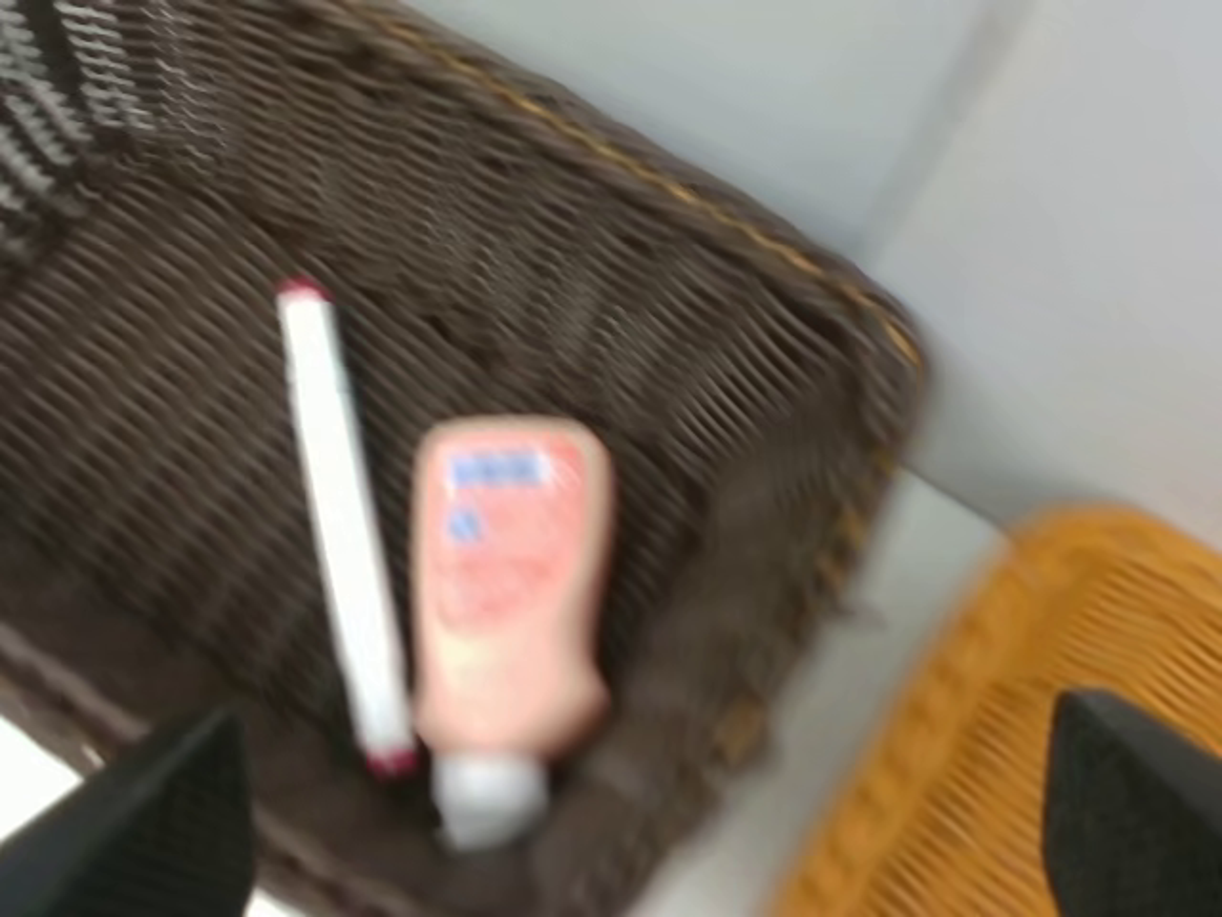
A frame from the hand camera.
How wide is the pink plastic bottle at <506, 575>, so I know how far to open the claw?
about 0.049 metres

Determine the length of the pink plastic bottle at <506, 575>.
about 0.110 metres

